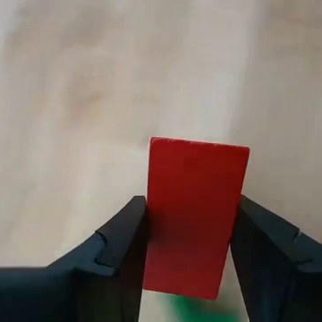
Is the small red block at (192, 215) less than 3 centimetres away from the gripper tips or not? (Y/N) Y.
